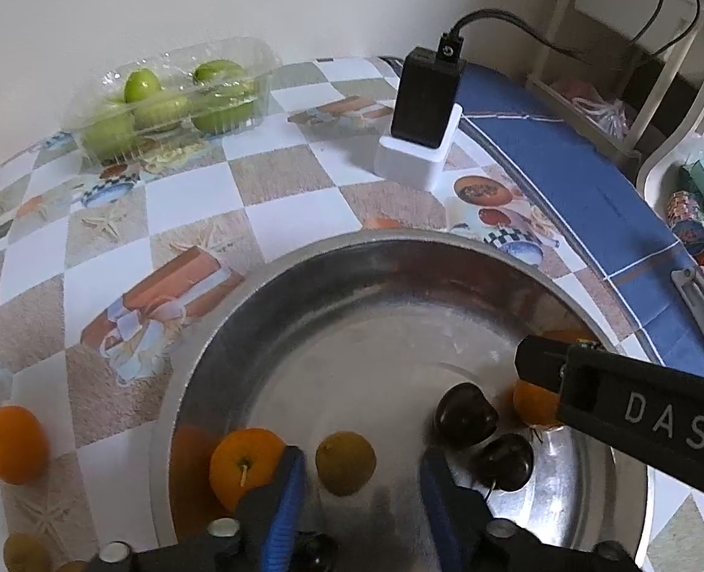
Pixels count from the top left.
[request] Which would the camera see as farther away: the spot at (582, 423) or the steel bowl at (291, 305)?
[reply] the steel bowl at (291, 305)
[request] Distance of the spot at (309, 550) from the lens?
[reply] 0.114 m
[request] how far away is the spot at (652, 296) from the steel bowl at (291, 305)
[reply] 0.286 m
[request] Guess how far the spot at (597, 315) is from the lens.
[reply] 0.219 m
